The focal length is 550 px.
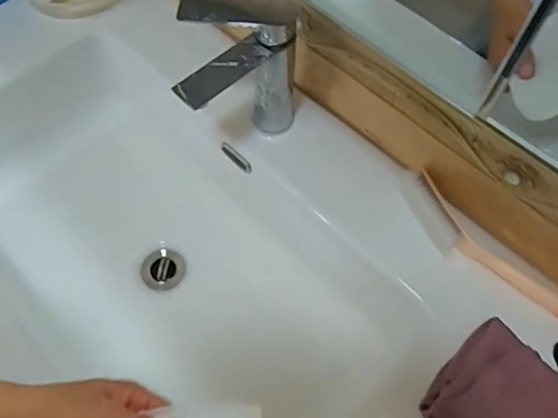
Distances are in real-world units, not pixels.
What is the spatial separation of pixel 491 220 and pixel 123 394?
1.378ft

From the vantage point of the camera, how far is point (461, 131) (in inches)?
21.72

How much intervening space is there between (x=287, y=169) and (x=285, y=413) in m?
0.293

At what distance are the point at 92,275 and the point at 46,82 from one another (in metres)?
0.269

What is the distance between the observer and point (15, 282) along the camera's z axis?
2.369 feet

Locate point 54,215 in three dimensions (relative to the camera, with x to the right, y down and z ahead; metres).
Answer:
(-0.312, 0.007, 0.757)

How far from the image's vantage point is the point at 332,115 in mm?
701

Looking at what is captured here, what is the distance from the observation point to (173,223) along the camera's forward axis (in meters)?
0.764

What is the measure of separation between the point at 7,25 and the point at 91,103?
16.2cm

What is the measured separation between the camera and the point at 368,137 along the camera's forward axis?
68.0cm

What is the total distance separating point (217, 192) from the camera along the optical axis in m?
0.747

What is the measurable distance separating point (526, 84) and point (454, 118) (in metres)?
0.094

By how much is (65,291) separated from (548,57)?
653 millimetres

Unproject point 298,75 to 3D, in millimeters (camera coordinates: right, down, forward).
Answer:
(24, -171, 682)

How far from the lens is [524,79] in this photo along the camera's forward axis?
57.1 centimetres

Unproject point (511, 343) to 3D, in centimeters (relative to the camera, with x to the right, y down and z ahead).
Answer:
(22.6, 12.9, 55.1)

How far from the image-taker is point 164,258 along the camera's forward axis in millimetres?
759

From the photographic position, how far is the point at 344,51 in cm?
61.3
